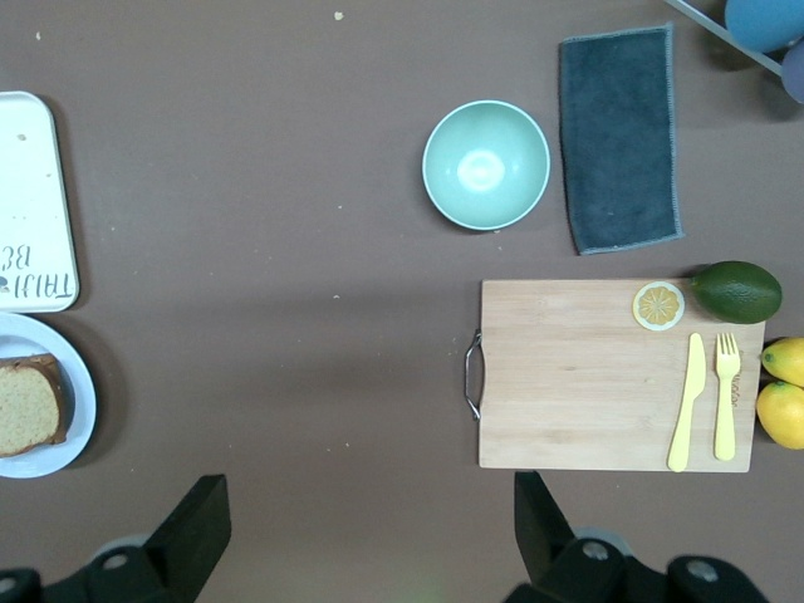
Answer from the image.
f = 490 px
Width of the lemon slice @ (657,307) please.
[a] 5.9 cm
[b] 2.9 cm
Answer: a
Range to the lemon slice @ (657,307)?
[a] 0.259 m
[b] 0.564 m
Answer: b
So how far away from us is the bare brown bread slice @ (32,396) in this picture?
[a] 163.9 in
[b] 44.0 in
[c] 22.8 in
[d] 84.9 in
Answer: c
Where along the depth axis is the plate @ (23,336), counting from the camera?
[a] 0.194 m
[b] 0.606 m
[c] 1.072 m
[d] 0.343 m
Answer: b
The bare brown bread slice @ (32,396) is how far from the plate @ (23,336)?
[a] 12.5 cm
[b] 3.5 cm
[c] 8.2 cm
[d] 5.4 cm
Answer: c
